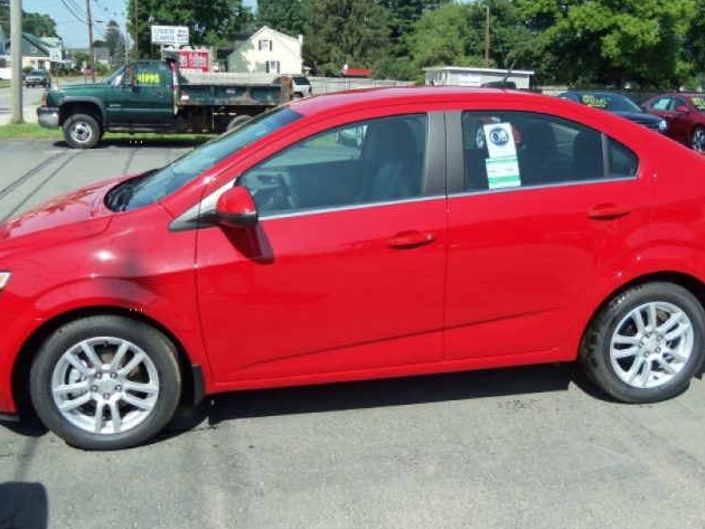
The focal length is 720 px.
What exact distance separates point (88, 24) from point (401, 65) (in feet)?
108

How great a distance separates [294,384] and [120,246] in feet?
3.60

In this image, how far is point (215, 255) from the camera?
337 centimetres

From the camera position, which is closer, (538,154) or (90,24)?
(538,154)

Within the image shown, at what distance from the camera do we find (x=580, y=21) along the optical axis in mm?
46874

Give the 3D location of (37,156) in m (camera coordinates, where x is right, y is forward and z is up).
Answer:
(-6.62, 15.01, 2.28)

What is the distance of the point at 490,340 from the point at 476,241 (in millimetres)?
569

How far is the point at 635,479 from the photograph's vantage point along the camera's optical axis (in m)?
3.31

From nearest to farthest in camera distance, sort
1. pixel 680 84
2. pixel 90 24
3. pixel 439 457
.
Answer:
pixel 439 457
pixel 90 24
pixel 680 84

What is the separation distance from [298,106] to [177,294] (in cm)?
138

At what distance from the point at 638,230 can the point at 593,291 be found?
40cm

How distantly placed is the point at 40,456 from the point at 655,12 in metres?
49.9

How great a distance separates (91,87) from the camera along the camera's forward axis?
17.0m

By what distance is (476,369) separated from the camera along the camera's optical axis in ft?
13.4

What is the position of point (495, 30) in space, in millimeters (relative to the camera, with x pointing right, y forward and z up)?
(12053, 60069, 19758)

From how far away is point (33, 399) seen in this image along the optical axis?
135 inches

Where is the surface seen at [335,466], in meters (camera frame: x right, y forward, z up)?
(-0.08, 3.40, -0.96)

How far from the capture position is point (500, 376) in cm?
446

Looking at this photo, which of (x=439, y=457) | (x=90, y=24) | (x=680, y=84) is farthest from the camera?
(x=680, y=84)

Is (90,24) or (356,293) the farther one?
(90,24)

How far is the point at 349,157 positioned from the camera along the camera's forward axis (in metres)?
3.70

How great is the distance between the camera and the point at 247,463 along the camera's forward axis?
3433 mm

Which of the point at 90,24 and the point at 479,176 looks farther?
the point at 90,24
